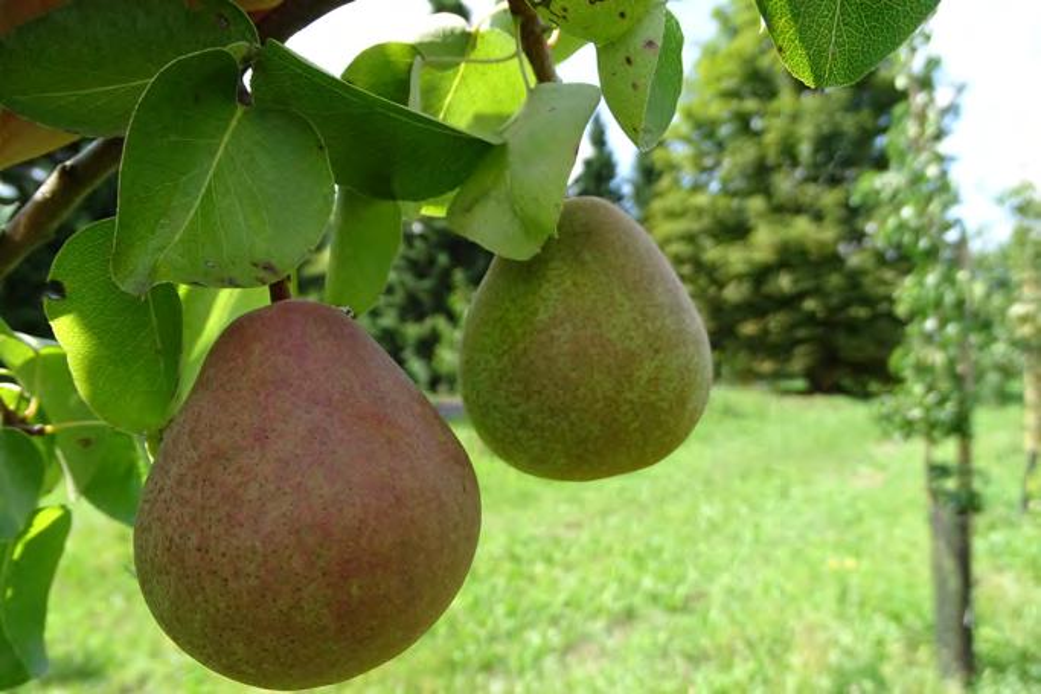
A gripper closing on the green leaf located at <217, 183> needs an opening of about 5.5 centimeters.
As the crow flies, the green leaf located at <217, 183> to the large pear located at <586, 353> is 11.4 centimeters.
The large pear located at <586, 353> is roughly 7.3 centimeters across.
